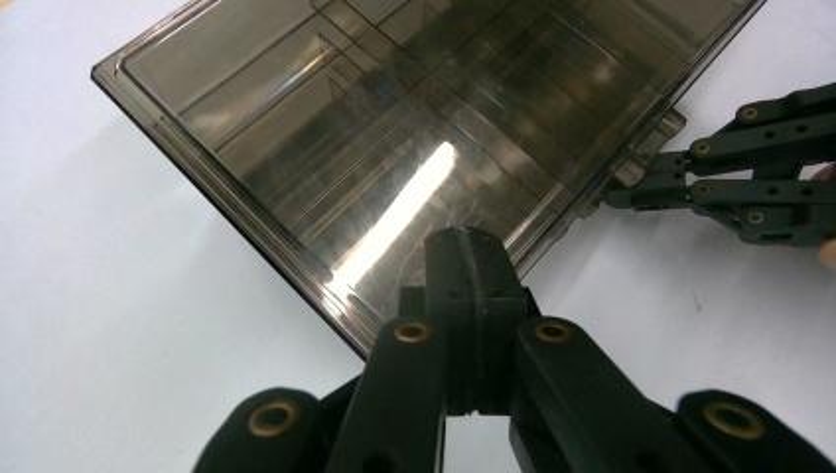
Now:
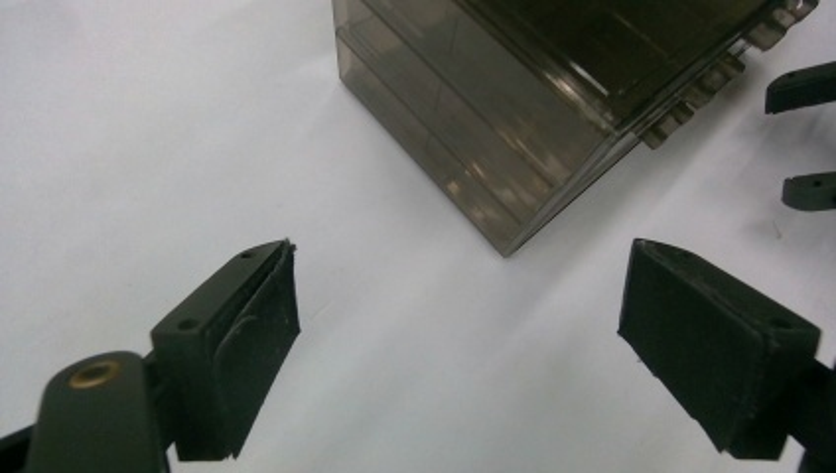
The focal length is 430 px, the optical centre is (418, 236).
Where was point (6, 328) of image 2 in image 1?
out of view
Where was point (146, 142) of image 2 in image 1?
[18, 302]
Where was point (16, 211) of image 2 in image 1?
out of view
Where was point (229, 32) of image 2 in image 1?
[97, 156]
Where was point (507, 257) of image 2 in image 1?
hidden
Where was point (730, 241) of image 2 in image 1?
[645, 322]
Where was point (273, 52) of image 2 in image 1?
[145, 173]
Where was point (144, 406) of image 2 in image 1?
on the gripper
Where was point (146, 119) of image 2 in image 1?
[15, 274]
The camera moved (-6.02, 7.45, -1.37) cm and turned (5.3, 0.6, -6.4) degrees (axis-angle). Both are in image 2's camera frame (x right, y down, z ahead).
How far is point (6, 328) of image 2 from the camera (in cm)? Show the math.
Match in image 1: out of view, so can't triangulate
Depth by eye: about 17.3 cm
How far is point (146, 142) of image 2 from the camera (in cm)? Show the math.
Match in image 1: (18, 302)
Lens distortion: small
Without the rotation = (18, 302) rotated by (-5.3, -0.6, 6.4) degrees = (-3, 297)
Disparity in y = 297 - 142 = 155 px
Pixels from centre = 297 - 236 = 61 px
Depth = (focal length * move down - pixels from centre * move ahead) / disparity = (430 * 7.45 - 61 * (-1.37)) / 155 = (3203.5 - (-83.57)) / 155 = 3287.07 / 155 = 21.2 cm
